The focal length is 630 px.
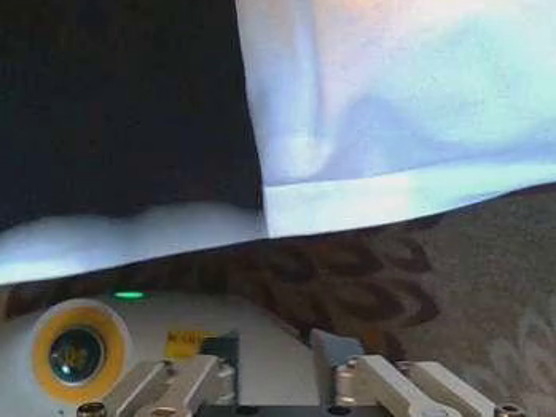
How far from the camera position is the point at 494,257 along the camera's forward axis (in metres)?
0.813

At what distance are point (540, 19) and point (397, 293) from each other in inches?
21.44

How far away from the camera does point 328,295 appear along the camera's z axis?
2.506 feet

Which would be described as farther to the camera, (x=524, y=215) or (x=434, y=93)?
(x=524, y=215)

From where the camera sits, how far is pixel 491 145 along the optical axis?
13.06 inches

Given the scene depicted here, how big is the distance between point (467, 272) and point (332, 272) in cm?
17.8

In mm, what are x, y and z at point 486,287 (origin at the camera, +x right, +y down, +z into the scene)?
(265, 101, 807)

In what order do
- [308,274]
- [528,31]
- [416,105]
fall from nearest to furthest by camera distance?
[528,31] → [416,105] → [308,274]

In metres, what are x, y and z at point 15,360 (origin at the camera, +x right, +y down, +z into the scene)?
(-0.236, 0.137, 0.549)

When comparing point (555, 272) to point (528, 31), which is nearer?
point (528, 31)

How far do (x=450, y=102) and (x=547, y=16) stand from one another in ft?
0.182

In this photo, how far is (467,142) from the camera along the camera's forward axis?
328 millimetres

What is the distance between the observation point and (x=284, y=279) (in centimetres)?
76.7

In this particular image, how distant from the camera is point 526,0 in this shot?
0.256 m

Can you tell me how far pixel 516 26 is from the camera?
0.262 metres

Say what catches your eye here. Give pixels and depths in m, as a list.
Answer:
- overhanging sheet (494, 13): 0.260 m

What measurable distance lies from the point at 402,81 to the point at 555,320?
0.628m

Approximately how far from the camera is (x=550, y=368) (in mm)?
788
